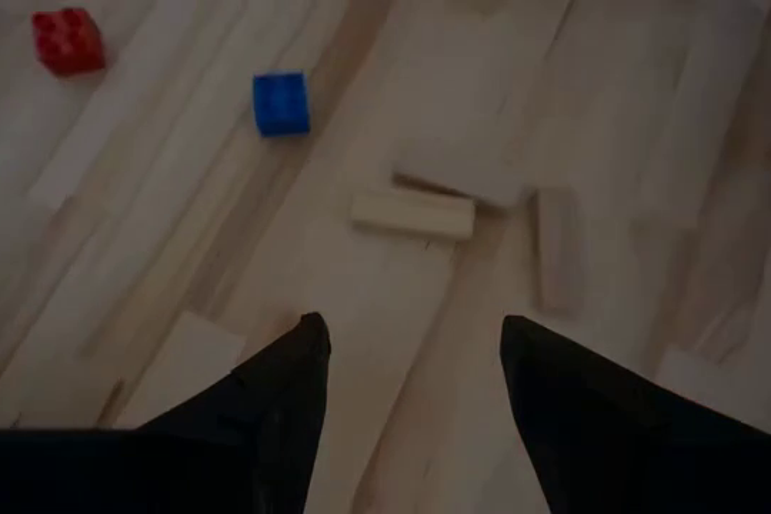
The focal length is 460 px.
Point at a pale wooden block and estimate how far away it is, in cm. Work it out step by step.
Pixel: (409, 212)
Edges: (353, 203), (473, 221)
Size in pixels = √((473 − 353)² + (221 − 203)²) = 121 px
Physical size ≈ 7.2 cm
Distance = focal length × physical size ÷ size in pixels = 460 × 7.2 ÷ 121 = 27.4 cm
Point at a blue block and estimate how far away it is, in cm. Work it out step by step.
Pixel: (279, 87)
Edges: (277, 73), (284, 134)
Size in pixels = √((284 − 277)² + (134 − 73)²) = 61 px
Physical size ≈ 3.6 cm
Distance = focal length × physical size ÷ size in pixels = 460 × 3.6 ÷ 61 = 27.1 cm
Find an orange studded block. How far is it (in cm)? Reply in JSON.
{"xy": [66, 30], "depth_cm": 28.0}
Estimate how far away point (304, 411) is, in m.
0.082
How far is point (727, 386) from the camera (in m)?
0.279
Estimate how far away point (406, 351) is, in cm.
27.1
